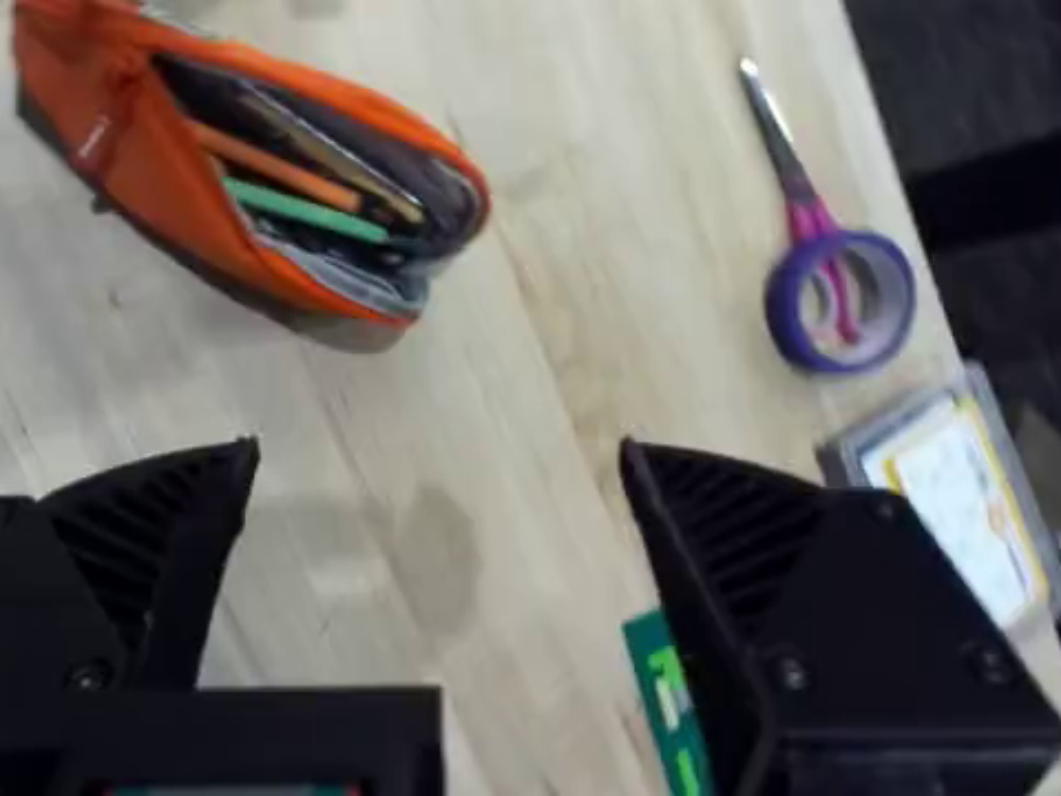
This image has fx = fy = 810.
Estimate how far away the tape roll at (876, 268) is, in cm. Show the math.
Real span ~ 10.1 cm
Opposite edges: (765, 301), (914, 301)
Span in pixels = 914 - 765 = 149 px
Depth = focal length * real span / span in pixels = 810 * 10.1 / 149 = 54.9 cm
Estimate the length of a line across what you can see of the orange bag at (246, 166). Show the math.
Real span ~ 21.9 cm
Opposite edges: (21, 82), (462, 247)
Span in pixels = sqrt((462 - 21)**2 + (247 - 82)**2) = 471 px
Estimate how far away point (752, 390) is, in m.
0.539
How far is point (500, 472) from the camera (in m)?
0.478
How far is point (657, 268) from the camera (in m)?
0.517
